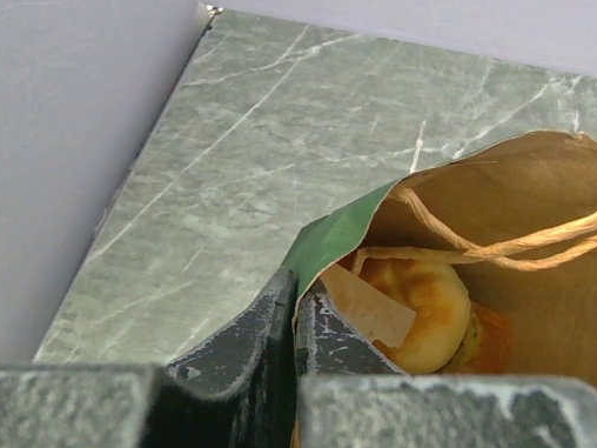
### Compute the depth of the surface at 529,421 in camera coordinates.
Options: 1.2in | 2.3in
1.2in

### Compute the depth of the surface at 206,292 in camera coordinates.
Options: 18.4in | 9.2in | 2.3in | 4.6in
18.4in

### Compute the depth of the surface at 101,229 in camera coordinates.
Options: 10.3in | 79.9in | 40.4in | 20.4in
20.4in

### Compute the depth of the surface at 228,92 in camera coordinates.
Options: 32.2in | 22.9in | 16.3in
22.9in

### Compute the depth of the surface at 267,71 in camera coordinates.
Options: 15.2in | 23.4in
23.4in

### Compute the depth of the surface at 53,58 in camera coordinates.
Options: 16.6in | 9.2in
16.6in

